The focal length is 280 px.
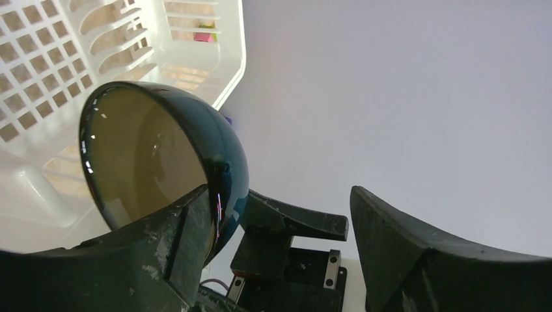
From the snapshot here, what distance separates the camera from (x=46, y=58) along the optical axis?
0.281 meters

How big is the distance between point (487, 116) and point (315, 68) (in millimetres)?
436

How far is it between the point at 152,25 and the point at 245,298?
0.402 metres

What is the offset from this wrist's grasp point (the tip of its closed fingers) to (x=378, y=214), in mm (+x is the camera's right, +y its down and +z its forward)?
(36, 2, -46)

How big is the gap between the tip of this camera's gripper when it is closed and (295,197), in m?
0.662

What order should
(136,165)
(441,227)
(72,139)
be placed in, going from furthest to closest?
(441,227)
(72,139)
(136,165)

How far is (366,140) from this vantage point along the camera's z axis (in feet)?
2.443

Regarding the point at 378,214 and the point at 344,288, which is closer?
the point at 378,214

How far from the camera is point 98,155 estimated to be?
7.70 inches

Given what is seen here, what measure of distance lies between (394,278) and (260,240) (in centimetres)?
18.3

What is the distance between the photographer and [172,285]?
9.1cm

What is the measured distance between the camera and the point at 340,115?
751mm

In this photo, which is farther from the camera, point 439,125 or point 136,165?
point 439,125

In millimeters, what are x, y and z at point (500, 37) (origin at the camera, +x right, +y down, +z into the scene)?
(509, -276, 644)

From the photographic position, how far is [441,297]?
6.3cm

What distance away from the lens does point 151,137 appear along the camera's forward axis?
19.1cm

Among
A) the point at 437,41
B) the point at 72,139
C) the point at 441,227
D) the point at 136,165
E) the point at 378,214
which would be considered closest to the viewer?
the point at 378,214

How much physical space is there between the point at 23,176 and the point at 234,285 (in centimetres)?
17.8

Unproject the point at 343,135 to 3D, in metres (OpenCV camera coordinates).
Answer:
(0.168, -0.055, 0.756)

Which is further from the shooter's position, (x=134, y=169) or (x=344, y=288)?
(x=344, y=288)

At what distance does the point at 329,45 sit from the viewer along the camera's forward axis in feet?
2.410

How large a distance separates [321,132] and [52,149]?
23.10 inches

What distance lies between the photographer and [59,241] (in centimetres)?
22.9

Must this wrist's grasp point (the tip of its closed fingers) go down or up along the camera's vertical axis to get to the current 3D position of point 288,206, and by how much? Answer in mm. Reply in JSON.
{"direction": "down", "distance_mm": 25}

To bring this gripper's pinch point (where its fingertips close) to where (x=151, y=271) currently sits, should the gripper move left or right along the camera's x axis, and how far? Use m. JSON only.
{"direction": "left", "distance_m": 0.036}

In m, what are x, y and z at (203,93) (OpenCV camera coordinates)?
(-0.108, -0.087, 0.393)

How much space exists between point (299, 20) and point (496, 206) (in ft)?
2.277
